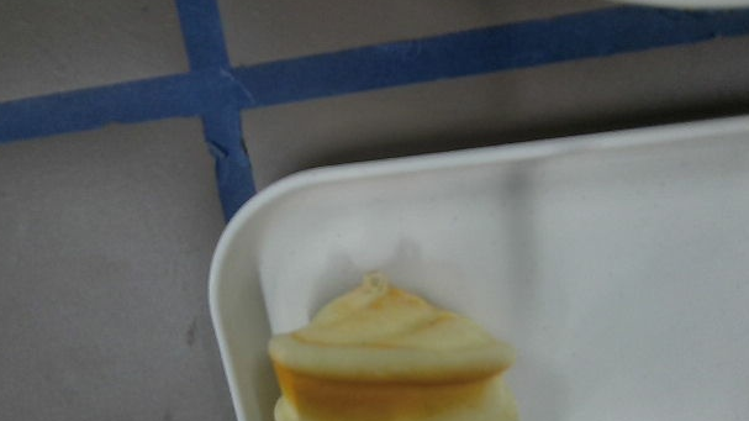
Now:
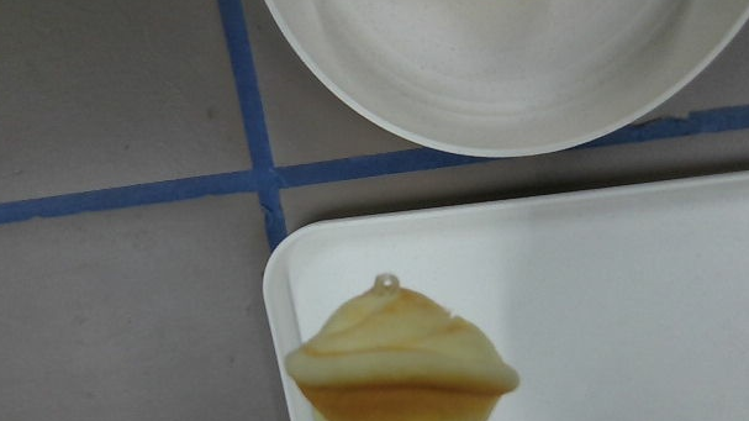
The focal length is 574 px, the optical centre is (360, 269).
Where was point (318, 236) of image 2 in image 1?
[312, 198]
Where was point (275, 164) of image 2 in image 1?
[233, 62]
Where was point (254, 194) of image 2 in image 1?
[194, 121]
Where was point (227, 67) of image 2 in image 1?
out of view
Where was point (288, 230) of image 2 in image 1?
[254, 187]
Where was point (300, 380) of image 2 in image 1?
moved
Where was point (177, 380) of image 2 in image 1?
out of view
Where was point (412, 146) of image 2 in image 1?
[492, 21]
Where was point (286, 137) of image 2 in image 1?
[251, 8]
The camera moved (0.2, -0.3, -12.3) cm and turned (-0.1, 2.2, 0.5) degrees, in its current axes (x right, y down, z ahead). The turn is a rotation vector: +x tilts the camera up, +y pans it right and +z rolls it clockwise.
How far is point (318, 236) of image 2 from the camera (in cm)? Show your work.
Match in image 1: (312, 198)
Lens distortion: small
With the camera's turn undone = (312, 198) rotated by (0.1, -2.2, -0.5) degrees = (289, 197)
Disparity in y = 197 − 236 = -39 px
Pixels from centre = 197 − 269 = -72 px
Depth = (focal length × move down − pixels from centre × move ahead) ÷ disparity = (574 × (-0.3) − (-72) × (-12.3)) ÷ (-39) = (-172.2 − 885.6) ÷ (-39) = -1057.8 ÷ (-39) = 27.1 cm
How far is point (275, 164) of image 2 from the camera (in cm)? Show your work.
Match in image 1: (233, 62)
Lens distortion: small
With the camera's turn undone = (233, 62) rotated by (0.1, -2.2, -0.5) degrees = (208, 60)
Disparity in y = 60 − 164 = -104 px
Pixels from centre = 60 − 269 = -209 px
Depth = (focal length × move down − pixels from centre × move ahead) ÷ disparity = (574 × (-0.3) − (-209) × (-12.3)) ÷ (-104) = (-172.2 − 2570.7) ÷ (-104) = -2742.9 ÷ (-104) = 26.4 cm
